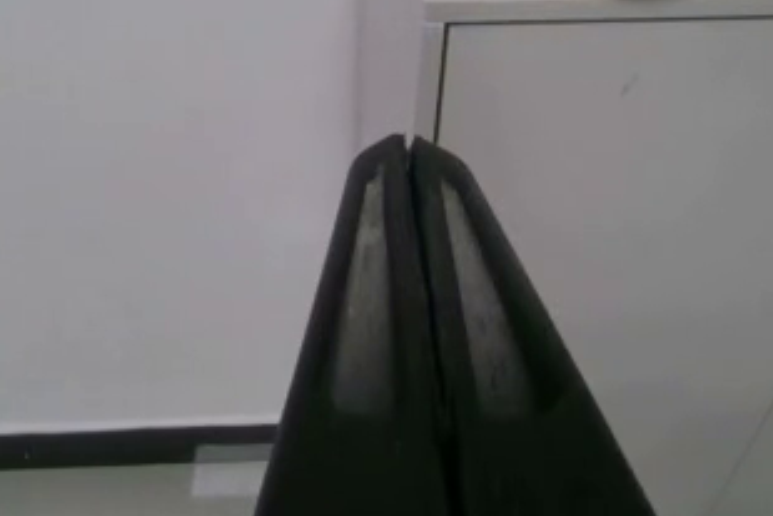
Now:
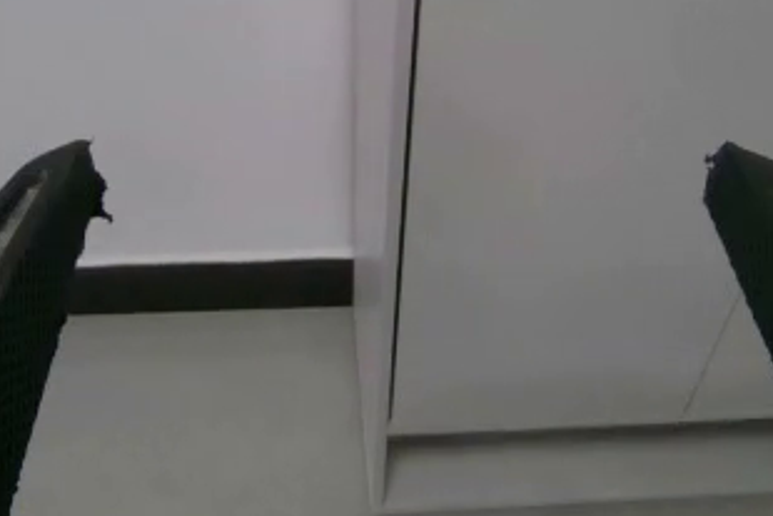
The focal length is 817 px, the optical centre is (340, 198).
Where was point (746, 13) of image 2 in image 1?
[687, 371]
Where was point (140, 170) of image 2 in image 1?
[160, 355]
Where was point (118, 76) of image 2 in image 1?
[141, 287]
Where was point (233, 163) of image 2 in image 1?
[243, 348]
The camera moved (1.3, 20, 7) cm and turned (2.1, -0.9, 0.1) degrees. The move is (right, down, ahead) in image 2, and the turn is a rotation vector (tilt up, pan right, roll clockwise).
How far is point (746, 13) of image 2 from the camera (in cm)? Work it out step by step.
In image 1: (687, 371)
Lens distortion: small
Without the rotation = (687, 371) rotated by (-2.1, 0.9, -0.1) degrees = (706, 403)
Disparity in y = 403 − 13 = 390 px
Pixels from centre = 403 − 198 = 205 px
Depth = (focal length × move down − pixels from centre × move ahead) ÷ disparity = (817 × 20 − 205 × 7) ÷ 390 = (16340 − 1435) ÷ 390 = 14905 ÷ 390 = 38.2 cm
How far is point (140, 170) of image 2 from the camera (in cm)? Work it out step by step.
In image 1: (160, 355)
Lens distortion: small
Without the rotation = (160, 355) rotated by (-2.1, 0.9, -0.1) degrees = (172, 386)
Disparity in y = 386 − 170 = 216 px
Pixels from centre = 386 − 198 = 188 px
Depth = (focal length × move down − pixels from centre × move ahead) ÷ disparity = (817 × 20 − 188 × 7) ÷ 216 = (16340 − 1316) ÷ 216 = 15024 ÷ 216 = 69.6 cm
